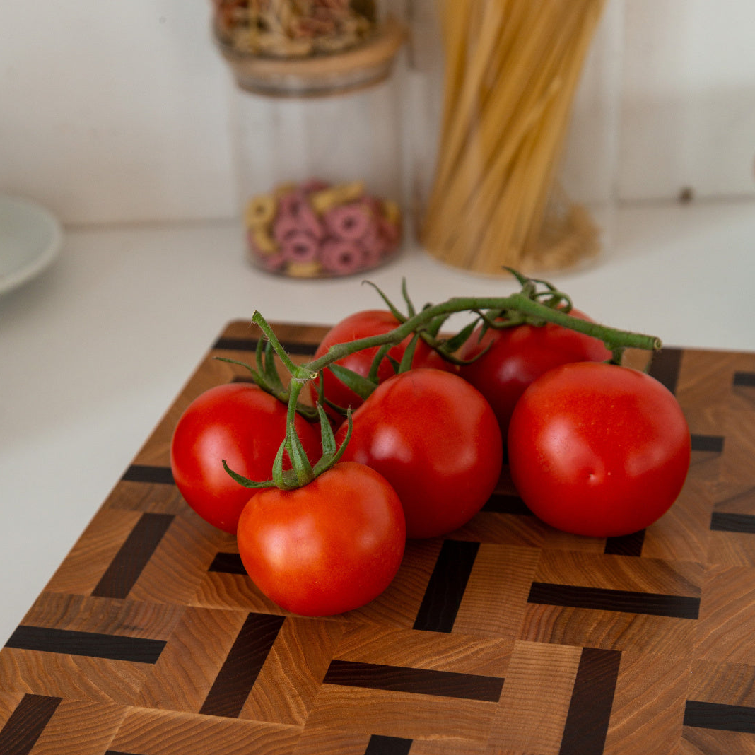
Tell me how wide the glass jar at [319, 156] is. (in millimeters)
It's about 92 mm across.
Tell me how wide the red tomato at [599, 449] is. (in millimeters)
It's about 65 mm across.
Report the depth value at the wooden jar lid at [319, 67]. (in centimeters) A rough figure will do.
I'd estimate 96 cm.
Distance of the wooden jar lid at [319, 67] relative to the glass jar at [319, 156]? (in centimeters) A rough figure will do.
Roughly 7 cm.
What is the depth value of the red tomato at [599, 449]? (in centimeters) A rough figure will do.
I'd estimate 65 cm.
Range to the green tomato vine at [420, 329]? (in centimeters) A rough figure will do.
It's 68 cm away.
